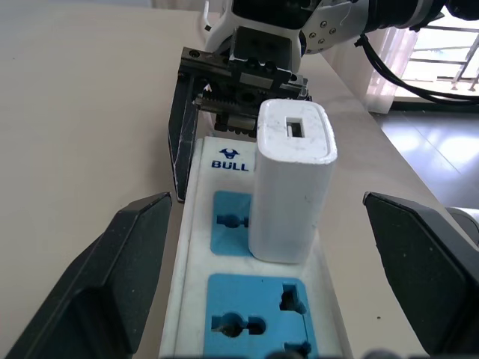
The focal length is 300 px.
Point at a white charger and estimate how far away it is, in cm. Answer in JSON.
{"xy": [292, 191], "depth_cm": 8.8}
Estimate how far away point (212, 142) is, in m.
0.155
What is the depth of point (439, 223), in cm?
7.2
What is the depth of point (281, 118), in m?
0.097
